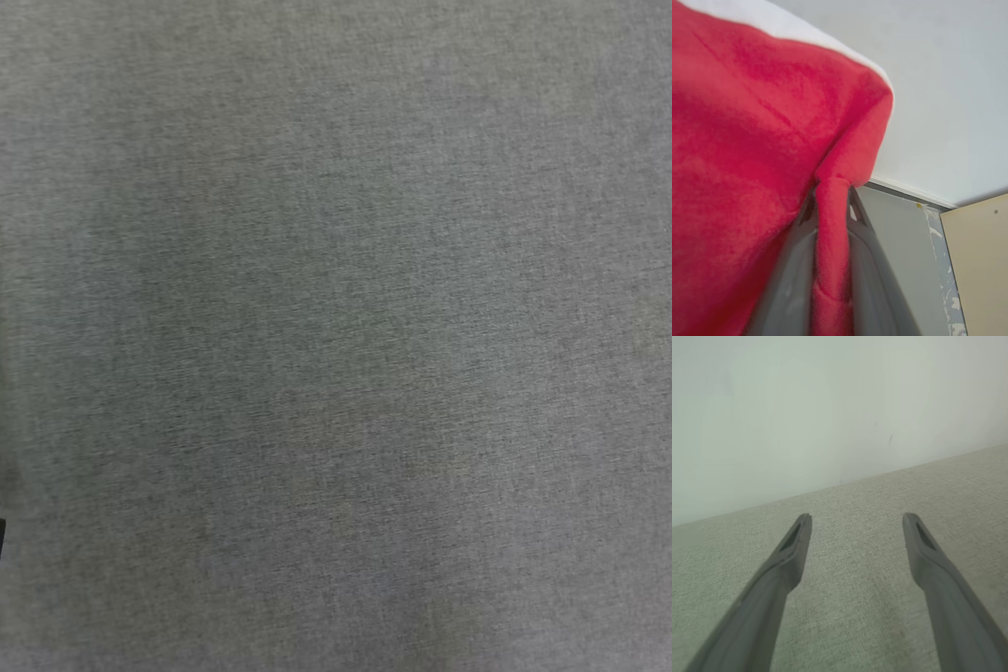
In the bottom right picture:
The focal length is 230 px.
Query: From the camera's point of view, which is nearer: the pale wall near (x=742, y=405) or pixel (x=755, y=512)?
Result: pixel (x=755, y=512)
Query: From the camera's point of view, which is nearer: pixel (x=834, y=658) or pixel (x=895, y=371)?
Result: pixel (x=834, y=658)
Query: Pixel (x=706, y=398) — depth (m)? Just the number.
Result: 0.373
Query: Determine whether pixel (x=765, y=409) is located at a distance greater than 0.5 metres from the camera.
Result: No
Query: What's the z-distance of pixel (x=701, y=452) from the camera (m)? Just the number.
Result: 0.406
Query: Estimate the real-world distance between pixel (x=857, y=380) and pixel (x=895, y=371). In m, please. Just the number.
Result: 0.077
Query: What depth does the camera see pixel (x=857, y=380) at (m)? Just the number.
Result: 0.418
Query: Estimate, in the real 3D scene, the distance from the pale wall near (x=742, y=405) to pixel (x=765, y=409). In m, please. Just the number.
Result: 0.035
